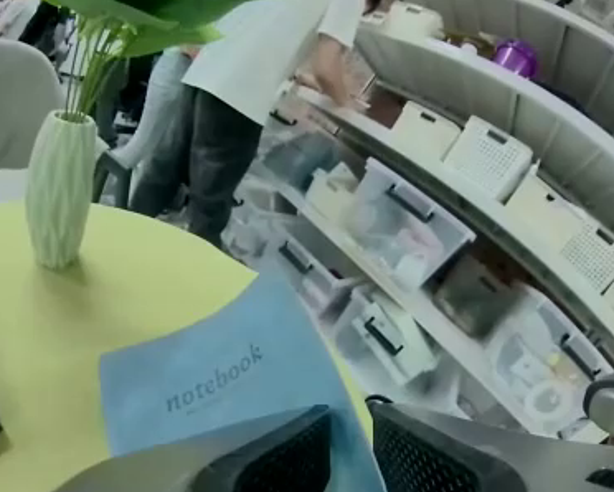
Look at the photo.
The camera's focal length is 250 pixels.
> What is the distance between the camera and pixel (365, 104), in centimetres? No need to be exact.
Approx. 134 cm.
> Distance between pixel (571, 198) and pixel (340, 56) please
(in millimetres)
Approx. 1266 mm.
